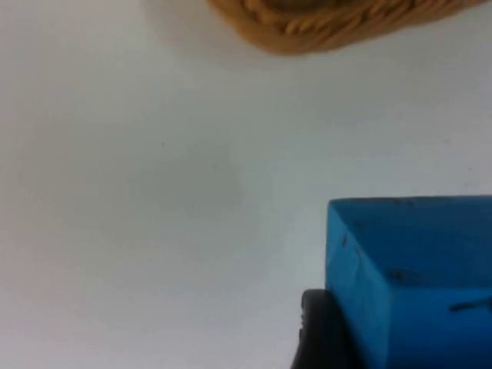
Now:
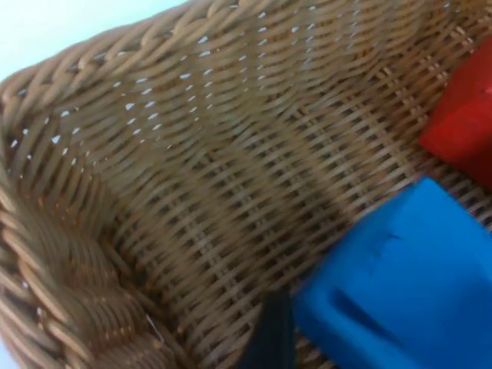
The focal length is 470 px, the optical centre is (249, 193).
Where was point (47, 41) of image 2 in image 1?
out of view
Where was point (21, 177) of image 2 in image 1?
out of view
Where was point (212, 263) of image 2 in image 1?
out of view
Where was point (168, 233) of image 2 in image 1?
out of view
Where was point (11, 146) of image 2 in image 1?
out of view
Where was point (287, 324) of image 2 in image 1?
on the gripper
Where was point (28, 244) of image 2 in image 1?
out of view
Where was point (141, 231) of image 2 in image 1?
out of view
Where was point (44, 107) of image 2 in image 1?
out of view
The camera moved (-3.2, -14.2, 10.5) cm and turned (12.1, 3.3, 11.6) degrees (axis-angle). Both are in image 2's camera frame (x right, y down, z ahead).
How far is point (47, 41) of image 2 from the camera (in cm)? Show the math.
Match in image 1: out of view, so can't triangulate
Estimated depth ≈ 21.1 cm
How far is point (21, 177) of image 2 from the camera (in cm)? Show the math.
Match in image 1: out of view, so can't triangulate
Estimated depth ≈ 12.8 cm
